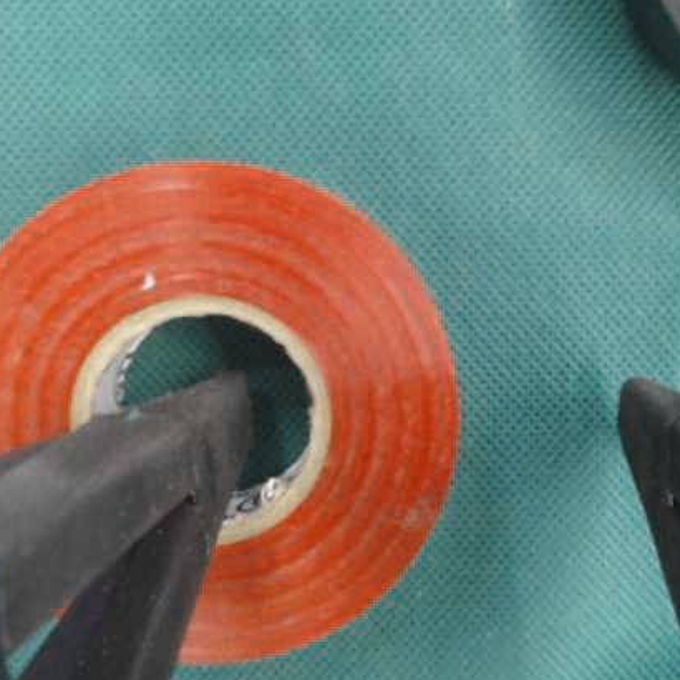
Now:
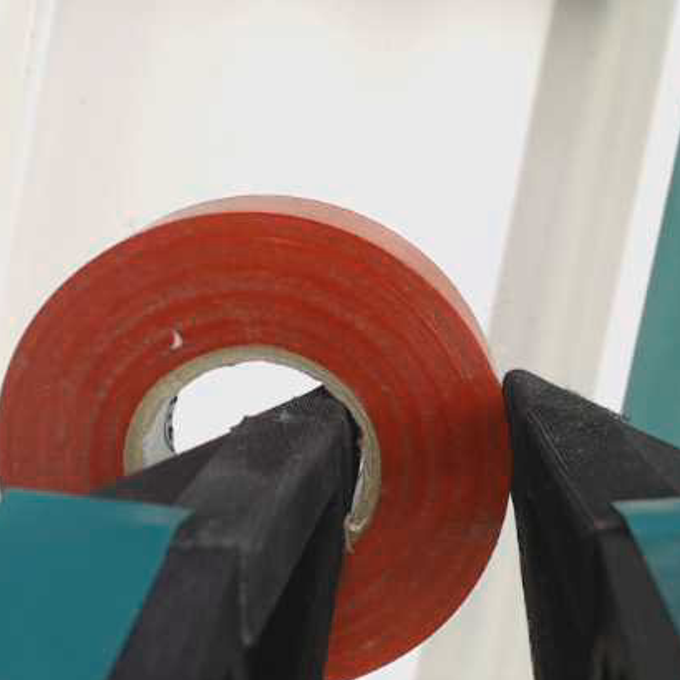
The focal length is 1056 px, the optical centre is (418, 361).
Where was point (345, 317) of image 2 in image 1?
moved
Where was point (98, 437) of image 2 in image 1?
moved
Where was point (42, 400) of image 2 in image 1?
moved
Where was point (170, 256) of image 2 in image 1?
moved
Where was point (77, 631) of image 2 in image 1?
on the gripper
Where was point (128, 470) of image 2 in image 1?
moved
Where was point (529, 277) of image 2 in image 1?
out of view
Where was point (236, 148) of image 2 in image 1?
out of view
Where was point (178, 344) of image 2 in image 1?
moved
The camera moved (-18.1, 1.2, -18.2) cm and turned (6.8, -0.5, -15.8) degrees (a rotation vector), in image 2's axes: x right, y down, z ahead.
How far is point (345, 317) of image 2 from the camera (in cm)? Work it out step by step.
Same point in image 1: it moved, so can't triangulate
Estimated depth: about 14.1 cm
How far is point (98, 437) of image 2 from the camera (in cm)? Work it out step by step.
Same point in image 1: it moved, so can't triangulate
Estimated depth: about 14.5 cm
